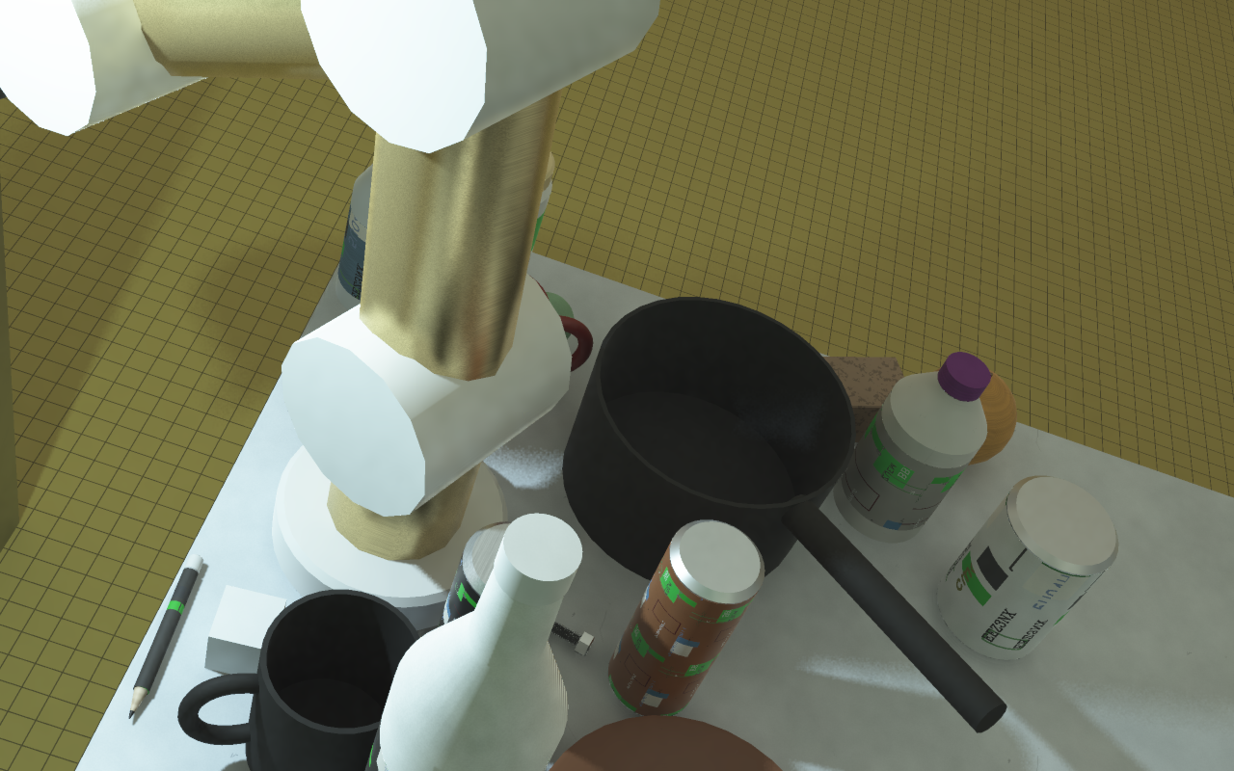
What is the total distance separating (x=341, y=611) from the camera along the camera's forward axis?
0.757m

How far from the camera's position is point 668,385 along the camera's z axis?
1.014m

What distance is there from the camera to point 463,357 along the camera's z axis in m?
0.714

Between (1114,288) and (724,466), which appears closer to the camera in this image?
(724,466)

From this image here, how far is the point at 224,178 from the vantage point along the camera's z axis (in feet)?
6.248

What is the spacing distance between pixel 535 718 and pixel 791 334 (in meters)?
0.429

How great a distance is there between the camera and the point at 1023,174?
7.900 ft

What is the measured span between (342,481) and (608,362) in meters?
0.236

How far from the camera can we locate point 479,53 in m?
0.552

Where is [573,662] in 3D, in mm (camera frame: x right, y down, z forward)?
(-26, 164, 862)

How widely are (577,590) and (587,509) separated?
52 millimetres

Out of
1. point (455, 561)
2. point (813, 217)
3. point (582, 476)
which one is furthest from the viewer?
point (813, 217)

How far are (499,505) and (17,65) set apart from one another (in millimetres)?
363

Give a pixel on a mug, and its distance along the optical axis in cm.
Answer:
(318, 678), 80.6 cm

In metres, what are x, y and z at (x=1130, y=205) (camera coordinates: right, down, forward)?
(0.858, -0.300, 2.434)

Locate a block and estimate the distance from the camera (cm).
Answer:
[240,629], 78.0 cm

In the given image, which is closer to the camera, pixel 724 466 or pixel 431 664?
pixel 431 664

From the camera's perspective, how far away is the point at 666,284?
6.563 ft

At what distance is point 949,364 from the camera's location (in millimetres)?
907
